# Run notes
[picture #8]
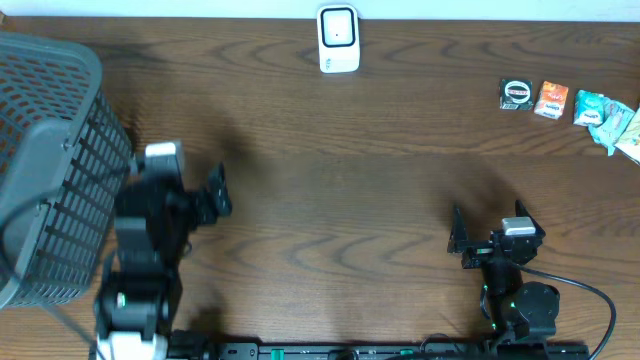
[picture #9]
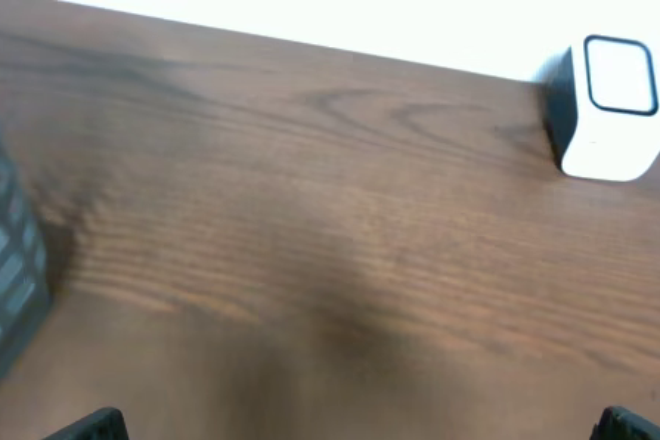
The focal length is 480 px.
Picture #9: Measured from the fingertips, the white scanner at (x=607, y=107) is 16.8 in away.
